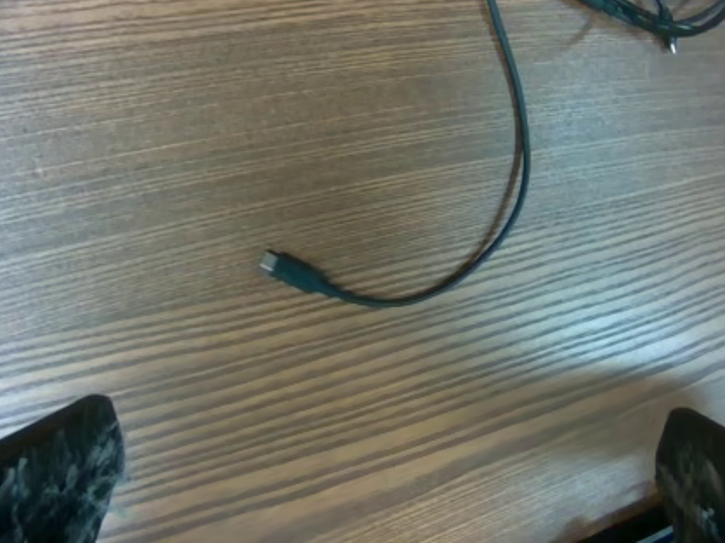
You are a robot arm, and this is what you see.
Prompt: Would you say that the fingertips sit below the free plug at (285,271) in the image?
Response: yes

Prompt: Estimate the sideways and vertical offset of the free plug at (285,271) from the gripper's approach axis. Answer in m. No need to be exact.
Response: 0.05 meters to the left / 0.07 meters down

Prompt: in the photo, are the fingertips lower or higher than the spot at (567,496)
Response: higher

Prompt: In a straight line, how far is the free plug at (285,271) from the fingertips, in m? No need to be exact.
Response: roughly 0.19 meters

